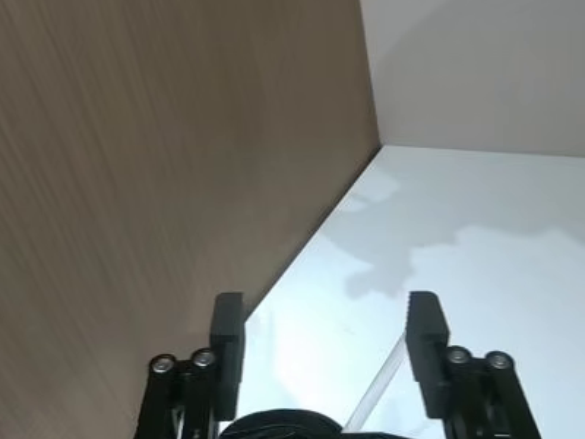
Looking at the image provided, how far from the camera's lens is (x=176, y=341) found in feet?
1.58

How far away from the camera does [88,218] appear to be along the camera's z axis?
1.270ft

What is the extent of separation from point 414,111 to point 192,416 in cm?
65.6

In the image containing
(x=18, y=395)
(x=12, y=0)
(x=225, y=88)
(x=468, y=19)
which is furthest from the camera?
(x=468, y=19)

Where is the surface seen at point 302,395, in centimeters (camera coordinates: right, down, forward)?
(0.8, 14.2, 46.9)

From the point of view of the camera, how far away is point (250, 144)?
537 millimetres

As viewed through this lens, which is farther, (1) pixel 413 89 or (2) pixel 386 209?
(1) pixel 413 89

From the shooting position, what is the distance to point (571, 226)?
1.916ft

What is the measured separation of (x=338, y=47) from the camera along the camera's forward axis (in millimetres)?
660

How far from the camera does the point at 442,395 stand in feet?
0.53

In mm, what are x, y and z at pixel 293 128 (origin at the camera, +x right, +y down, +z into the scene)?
(1, -96, 598)

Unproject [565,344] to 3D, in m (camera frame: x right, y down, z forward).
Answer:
(0.219, 0.100, 0.458)

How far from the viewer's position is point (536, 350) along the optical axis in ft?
1.51

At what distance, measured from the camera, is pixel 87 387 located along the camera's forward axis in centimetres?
40.6

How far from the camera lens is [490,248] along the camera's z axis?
580 mm

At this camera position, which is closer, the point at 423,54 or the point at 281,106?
the point at 281,106

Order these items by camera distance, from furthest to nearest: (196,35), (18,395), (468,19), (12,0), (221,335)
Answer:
(468,19), (196,35), (18,395), (12,0), (221,335)

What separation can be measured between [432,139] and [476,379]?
637mm

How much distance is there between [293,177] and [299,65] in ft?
0.39

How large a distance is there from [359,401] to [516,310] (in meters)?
0.16

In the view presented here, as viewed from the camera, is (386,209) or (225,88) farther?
(386,209)

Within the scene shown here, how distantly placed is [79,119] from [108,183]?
0.05 meters

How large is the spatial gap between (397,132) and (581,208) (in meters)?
0.27
